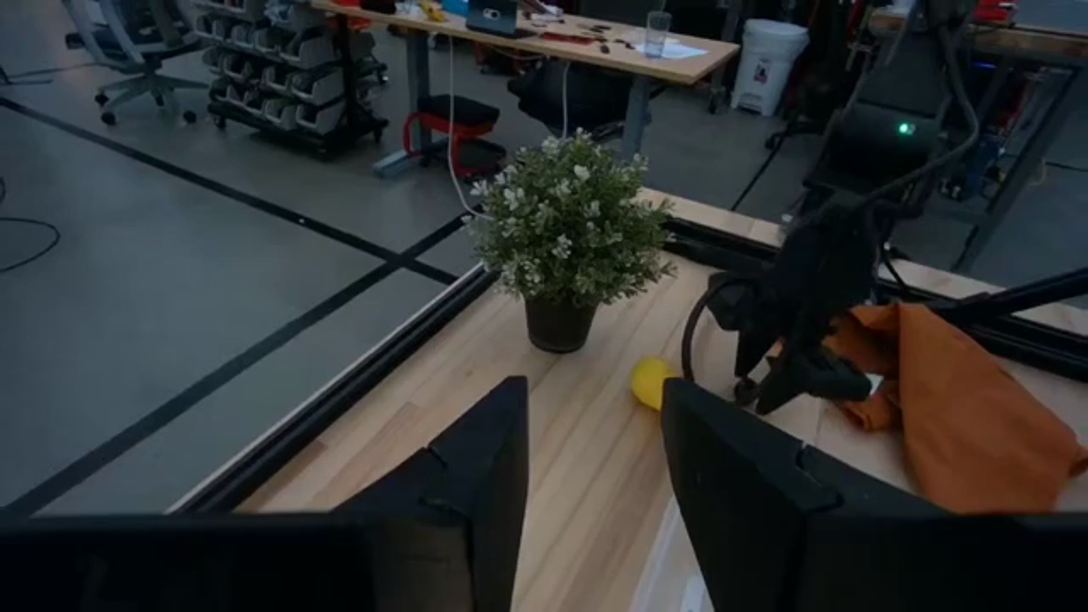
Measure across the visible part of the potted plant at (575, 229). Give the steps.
Real size ≈ 15.5 cm
Edges: (526, 150), (617, 298)
Size in pixels = sqrt((617 - 526)^2 + (298 - 150)^2) = 174 px
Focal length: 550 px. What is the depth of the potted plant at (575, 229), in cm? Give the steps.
Distance from the camera = focal length * real size / size in pixels = 550 * 15.5 / 174 = 49.0 cm
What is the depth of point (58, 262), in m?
2.147
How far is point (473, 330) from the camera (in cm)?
61.6
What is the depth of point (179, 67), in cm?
378.8
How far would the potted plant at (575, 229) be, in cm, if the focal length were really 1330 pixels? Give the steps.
Distance from the camera = focal length * real size / size in pixels = 1330 * 15.5 / 174 = 118.5 cm
